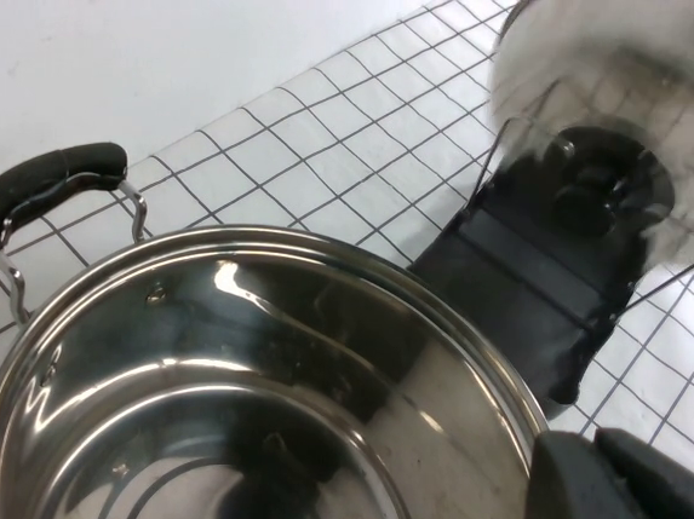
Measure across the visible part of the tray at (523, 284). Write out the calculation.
Real size ≈ 13.8 cm
Edge pixels: (492, 178), (623, 309)
Apparent size = √((623 − 492)² + (309 − 178)²) = 185 px
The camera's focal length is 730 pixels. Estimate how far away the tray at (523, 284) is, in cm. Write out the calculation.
Distance from the camera = focal length × real size ÷ apparent size = 730 × 13.8 ÷ 185 = 54.5 cm
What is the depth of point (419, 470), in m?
0.362
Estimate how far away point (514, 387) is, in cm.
31.4
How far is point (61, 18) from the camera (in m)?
0.377
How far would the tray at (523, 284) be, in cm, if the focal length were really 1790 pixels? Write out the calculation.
Distance from the camera = focal length × real size ÷ apparent size = 1790 × 13.8 ÷ 185 = 133.5 cm
